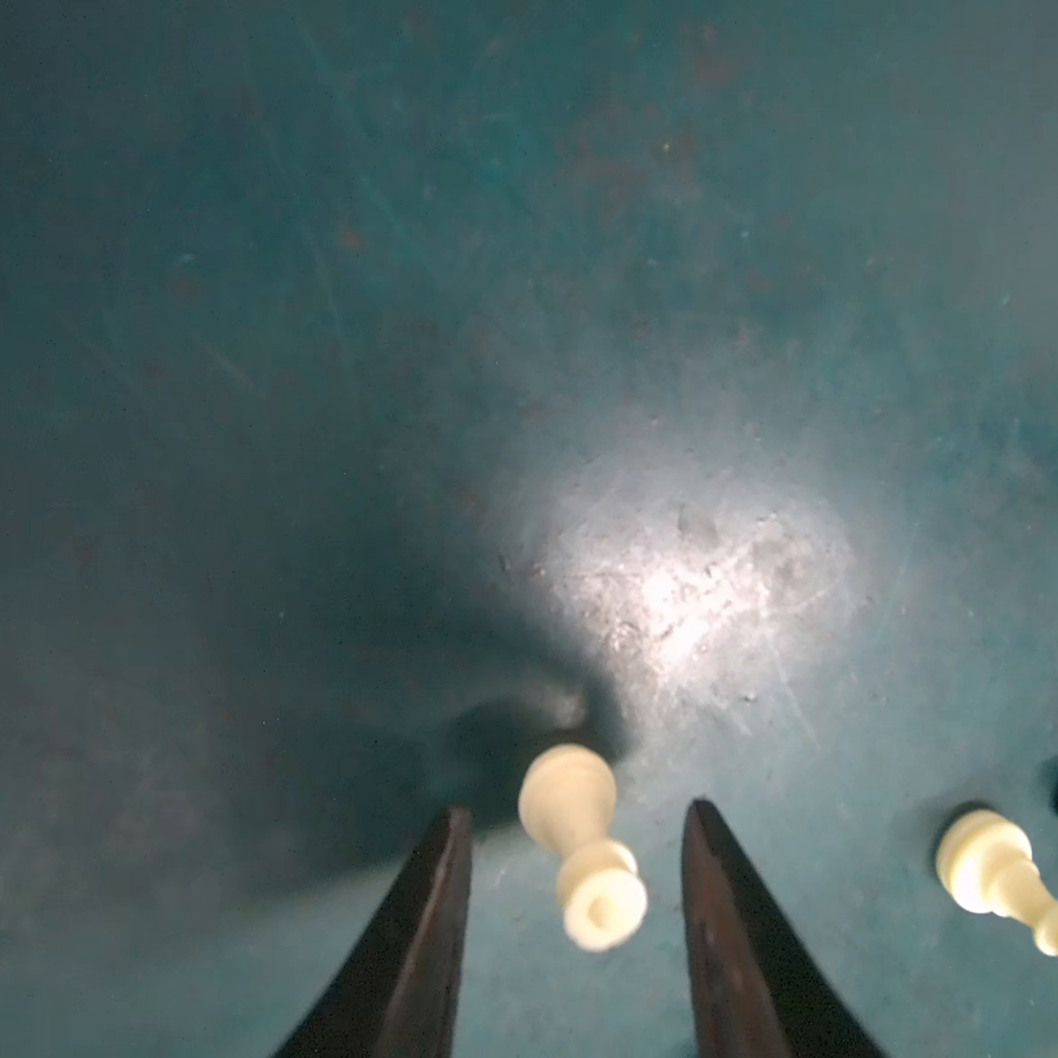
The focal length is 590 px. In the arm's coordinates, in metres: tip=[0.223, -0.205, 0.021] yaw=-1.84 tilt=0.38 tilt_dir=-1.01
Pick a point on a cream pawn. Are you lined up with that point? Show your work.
Cream pawn: at (581, 846)
Spot straight below the gripper: (575, 851)
Offset right in the image ~ -0.001 m
Offset up in the image ~ 0.007 m
Image right, in the arm's axes = (cos(yaw), sin(yaw)) = (cos(-1.84), sin(-1.84)) = (-0.266, -0.964)
Image up, in the arm's axes = (-sin(yaw), cos(yaw)) = (0.964, -0.266)
Move = offset right * image right + offset up * image up = -0.001 * (-0.266, -0.964) + 0.007 * (0.964, -0.266) = (0.007, -0.001) m
Target = tip + move = (0.223, -0.205) + (0.007, -0.001) = (0.230, -0.206) m
Distance to move = sqrt(0.007**2 + (-0.001)**2) = 0.007 m
Lined up (within 0.02 m)? 0.007 < 0.02, so yes
